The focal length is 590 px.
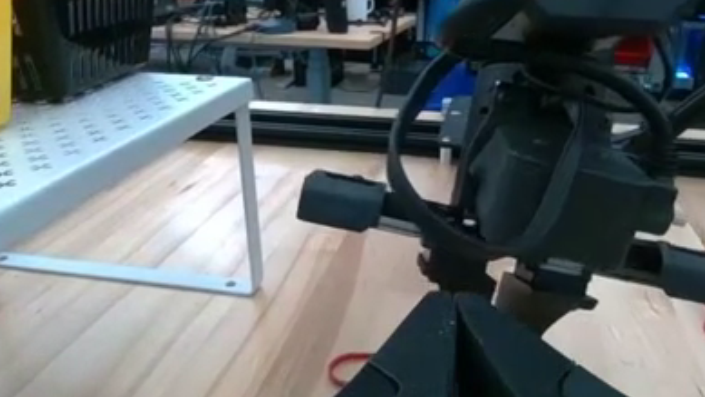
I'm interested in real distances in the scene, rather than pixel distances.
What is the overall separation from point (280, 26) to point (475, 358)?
195.2 centimetres

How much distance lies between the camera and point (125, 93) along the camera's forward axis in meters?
0.30

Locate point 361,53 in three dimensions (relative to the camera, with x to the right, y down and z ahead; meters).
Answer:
(0.036, -0.498, 2.050)

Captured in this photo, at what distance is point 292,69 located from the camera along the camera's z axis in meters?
3.49

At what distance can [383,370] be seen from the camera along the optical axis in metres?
0.07

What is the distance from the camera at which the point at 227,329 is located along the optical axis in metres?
0.35

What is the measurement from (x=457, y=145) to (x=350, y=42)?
1.27 m

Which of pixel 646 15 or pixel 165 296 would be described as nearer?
pixel 646 15

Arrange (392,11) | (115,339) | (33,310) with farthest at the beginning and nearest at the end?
(392,11), (33,310), (115,339)

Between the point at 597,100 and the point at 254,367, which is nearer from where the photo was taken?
the point at 597,100

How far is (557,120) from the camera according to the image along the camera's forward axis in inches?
8.56

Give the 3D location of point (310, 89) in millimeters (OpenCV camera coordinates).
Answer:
(-151, -407, 2250)

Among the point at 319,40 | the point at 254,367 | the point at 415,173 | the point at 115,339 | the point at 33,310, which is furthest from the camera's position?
the point at 319,40

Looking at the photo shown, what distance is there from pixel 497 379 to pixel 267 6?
2.25 meters

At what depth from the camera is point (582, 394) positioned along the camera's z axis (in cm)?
6.4

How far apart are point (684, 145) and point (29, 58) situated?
581mm

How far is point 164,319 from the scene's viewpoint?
1.183 ft

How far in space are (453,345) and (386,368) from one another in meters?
0.01

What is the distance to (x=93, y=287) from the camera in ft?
1.31

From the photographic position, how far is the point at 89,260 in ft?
1.42

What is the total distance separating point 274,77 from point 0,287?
3.27 metres

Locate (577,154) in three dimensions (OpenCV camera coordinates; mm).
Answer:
(73, -14, 185)

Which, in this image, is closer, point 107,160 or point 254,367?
point 107,160
